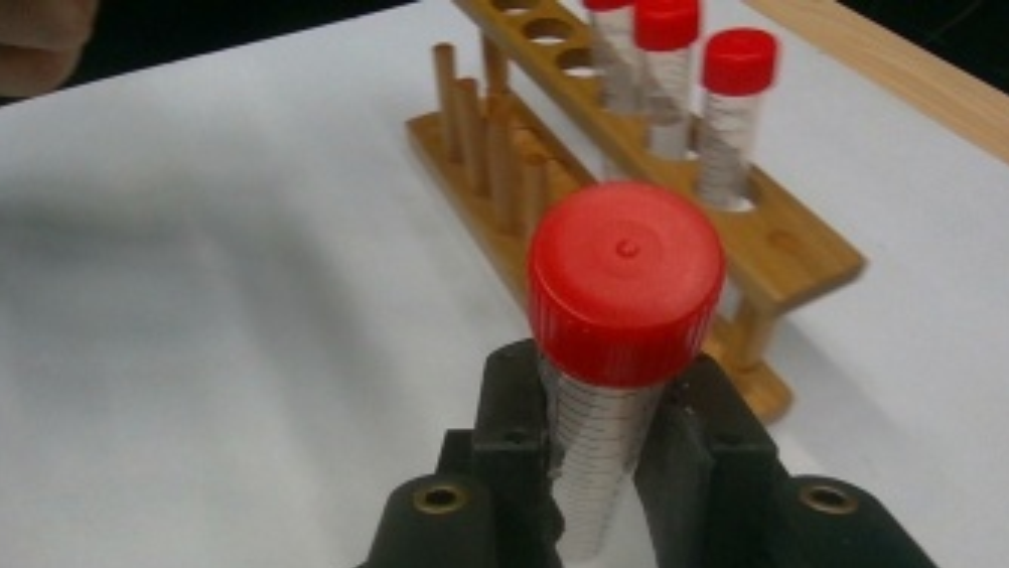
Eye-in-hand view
Query: How far should the jaws open to grab the red cap seen at (x=626, y=249)? I need it in centimeters. Digits only.
Result: 1.6
Query: When you look at this picture and think about how far things are from the camera, which would you say is nearer, the wooden rack or the red cap seen at (x=626, y=249)?
Result: red cap
